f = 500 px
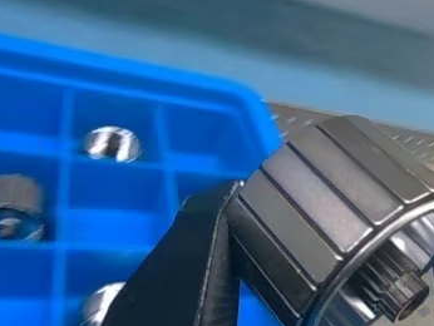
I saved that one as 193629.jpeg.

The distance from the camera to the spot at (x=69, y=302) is 8 inches.
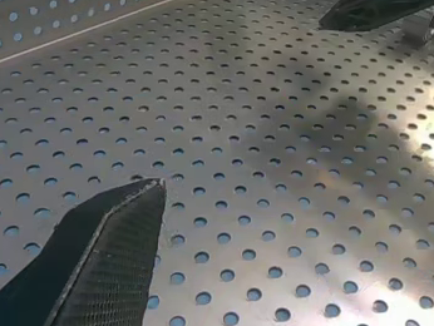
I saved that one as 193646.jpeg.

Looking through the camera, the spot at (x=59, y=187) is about 10 inches away.
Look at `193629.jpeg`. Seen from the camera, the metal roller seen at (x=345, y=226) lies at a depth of 3 inches.
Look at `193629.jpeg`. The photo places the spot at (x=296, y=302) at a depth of 3 inches.
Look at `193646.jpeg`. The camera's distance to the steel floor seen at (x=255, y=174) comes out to 10 inches.
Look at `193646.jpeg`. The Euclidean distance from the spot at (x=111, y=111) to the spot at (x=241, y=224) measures 5 inches.
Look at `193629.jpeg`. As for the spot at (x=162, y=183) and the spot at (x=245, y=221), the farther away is the spot at (x=162, y=183).
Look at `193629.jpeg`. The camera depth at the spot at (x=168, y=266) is 3 inches.
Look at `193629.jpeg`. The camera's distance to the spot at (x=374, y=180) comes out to 3 inches.
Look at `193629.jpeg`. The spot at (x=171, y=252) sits 3 inches from the camera.
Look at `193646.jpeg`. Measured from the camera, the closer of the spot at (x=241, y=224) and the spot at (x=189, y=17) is the spot at (x=241, y=224).
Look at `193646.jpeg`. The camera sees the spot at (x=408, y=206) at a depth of 10 inches.
